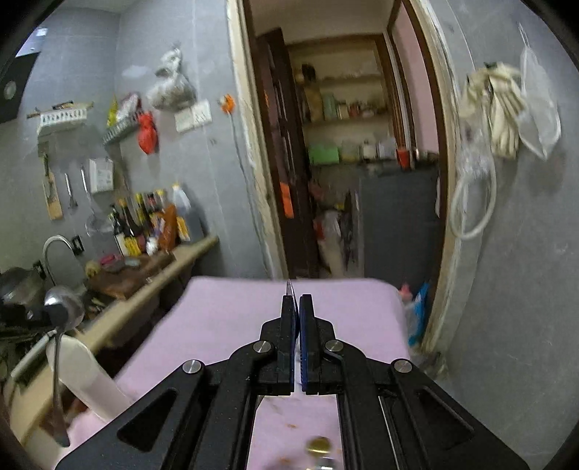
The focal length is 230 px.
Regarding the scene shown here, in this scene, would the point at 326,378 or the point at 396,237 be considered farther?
the point at 396,237

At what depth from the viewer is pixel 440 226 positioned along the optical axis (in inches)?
30.31

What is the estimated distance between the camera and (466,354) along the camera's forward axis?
61.9cm

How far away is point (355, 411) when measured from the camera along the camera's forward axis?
0.04 meters

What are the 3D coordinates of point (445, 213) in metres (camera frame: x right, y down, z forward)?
(0.596, -0.087, 0.707)

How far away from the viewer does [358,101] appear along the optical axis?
168.1 centimetres

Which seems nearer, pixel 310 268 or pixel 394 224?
pixel 394 224

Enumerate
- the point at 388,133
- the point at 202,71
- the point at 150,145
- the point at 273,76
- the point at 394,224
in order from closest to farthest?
the point at 202,71
the point at 150,145
the point at 394,224
the point at 273,76
the point at 388,133

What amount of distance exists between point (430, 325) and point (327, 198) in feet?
4.50

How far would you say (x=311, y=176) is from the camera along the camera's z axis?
6.056 ft

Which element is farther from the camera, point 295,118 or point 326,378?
point 295,118

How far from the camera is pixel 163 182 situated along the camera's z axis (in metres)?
0.88

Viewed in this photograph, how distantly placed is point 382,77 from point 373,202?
4.409ft

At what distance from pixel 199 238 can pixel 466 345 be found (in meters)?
1.23

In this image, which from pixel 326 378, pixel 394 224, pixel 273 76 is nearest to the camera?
pixel 326 378

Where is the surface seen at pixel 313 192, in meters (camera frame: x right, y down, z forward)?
(0.195, -0.343, 1.788)

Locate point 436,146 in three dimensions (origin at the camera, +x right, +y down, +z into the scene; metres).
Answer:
(0.858, -0.533, 1.040)

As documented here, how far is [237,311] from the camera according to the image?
436mm

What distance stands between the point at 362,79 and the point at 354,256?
5.064ft

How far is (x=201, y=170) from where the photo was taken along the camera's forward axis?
0.81 meters

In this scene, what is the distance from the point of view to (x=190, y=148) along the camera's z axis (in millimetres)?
787

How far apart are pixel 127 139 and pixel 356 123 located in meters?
1.77

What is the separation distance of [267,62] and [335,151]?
90.6cm
